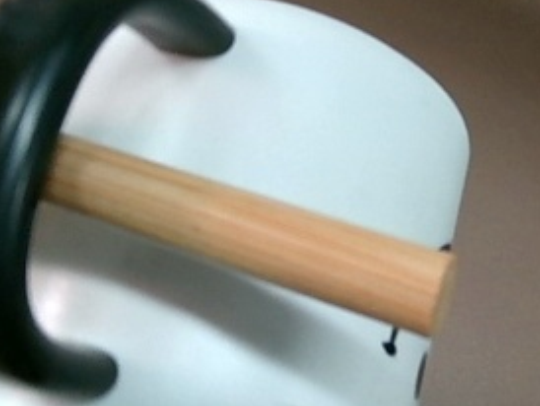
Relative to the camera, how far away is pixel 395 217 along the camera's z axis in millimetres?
121

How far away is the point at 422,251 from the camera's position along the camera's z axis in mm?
85

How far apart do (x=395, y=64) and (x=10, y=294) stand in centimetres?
7.0

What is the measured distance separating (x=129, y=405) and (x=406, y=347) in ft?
0.148

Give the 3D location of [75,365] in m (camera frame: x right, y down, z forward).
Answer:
(-0.024, 0.020, 0.102)

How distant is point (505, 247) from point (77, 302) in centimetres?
35.4

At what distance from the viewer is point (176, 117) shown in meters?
0.113

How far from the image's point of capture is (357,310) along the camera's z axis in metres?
0.086

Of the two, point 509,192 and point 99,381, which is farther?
point 509,192

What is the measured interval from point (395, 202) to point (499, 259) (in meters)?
0.325

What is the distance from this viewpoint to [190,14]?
107mm

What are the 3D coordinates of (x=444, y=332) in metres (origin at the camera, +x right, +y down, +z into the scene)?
(0.096, 0.071, 0.414)

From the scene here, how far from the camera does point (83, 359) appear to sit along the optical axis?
104 millimetres

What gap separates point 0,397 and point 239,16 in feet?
0.208

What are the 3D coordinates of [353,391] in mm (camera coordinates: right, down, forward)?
(13, 29, 120)

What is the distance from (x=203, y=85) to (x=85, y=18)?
0.026 m

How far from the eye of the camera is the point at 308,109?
0.118 metres

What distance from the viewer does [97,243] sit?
0.114 meters

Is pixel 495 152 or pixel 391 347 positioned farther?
pixel 495 152

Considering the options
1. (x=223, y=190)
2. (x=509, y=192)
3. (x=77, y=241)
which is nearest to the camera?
(x=223, y=190)

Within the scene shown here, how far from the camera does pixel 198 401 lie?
0.112 m

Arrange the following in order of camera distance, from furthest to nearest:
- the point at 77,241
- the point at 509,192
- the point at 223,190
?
1. the point at 509,192
2. the point at 77,241
3. the point at 223,190
